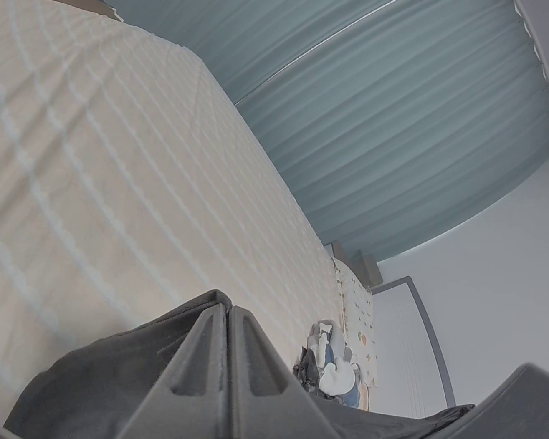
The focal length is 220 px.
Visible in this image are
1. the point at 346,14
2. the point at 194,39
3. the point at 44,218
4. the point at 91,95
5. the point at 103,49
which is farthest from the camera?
the point at 194,39

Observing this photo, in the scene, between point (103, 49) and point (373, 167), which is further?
point (373, 167)

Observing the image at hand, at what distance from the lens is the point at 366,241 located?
183.5 cm

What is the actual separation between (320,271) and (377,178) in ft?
2.84

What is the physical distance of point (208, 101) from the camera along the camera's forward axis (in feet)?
2.61

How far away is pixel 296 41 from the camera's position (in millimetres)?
1156

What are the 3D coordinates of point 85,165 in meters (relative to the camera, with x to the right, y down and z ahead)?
(-0.277, -0.077, 0.238)

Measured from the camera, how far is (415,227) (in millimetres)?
1679

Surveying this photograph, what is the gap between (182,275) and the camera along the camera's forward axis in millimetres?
341

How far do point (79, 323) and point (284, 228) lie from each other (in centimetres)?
79.2

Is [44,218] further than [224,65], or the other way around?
[224,65]

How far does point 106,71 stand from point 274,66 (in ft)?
3.98

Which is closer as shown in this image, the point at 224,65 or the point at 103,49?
the point at 103,49

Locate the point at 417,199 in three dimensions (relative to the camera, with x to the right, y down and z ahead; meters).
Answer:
(1.109, -0.133, 1.563)

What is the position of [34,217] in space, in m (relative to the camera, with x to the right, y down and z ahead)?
(-0.271, 0.005, 0.153)

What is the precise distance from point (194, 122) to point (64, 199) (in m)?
0.50

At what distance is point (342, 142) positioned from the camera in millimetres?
1445

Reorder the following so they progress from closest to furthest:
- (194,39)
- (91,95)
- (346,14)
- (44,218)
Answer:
(44,218) → (91,95) → (346,14) → (194,39)

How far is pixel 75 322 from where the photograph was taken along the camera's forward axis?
16.4cm

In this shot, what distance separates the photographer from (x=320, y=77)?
1.26 metres

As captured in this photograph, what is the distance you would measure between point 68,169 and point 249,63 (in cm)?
144.0

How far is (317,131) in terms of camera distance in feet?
4.68

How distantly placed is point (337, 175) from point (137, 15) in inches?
81.22
